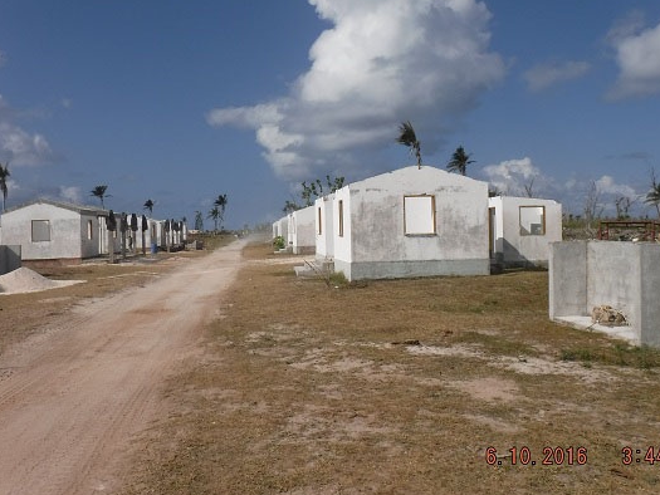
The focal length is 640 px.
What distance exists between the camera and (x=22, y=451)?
572cm

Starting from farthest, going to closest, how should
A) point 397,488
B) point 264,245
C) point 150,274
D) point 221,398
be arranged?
point 264,245 → point 150,274 → point 221,398 → point 397,488

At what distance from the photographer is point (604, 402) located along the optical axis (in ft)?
23.5

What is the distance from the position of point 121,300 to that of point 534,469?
1462 centimetres

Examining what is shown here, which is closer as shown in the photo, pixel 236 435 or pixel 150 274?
pixel 236 435

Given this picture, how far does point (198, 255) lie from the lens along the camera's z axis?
160ft

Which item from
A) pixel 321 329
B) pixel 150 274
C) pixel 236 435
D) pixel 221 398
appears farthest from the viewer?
pixel 150 274

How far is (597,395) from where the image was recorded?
24.6 feet

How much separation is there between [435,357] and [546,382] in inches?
76.6

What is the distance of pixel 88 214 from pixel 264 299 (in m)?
24.7

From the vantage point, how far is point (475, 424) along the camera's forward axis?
20.8 feet

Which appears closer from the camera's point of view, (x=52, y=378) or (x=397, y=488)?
(x=397, y=488)

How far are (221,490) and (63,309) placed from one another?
1252cm

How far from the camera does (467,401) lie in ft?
23.6

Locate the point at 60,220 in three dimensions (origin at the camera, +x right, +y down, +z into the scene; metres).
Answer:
(-15.46, -1.55, 36.32)

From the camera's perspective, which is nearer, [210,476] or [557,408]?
[210,476]

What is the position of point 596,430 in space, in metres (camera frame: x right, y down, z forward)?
(2.52, 1.73, 6.15)

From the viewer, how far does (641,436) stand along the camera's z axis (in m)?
6.00

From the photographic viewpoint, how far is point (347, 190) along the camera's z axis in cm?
2096

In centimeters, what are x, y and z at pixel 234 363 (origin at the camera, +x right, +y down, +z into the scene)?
(-139, 169, 932)

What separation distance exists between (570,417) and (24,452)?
522cm

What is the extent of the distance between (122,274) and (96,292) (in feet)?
25.9

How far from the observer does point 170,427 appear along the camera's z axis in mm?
6358
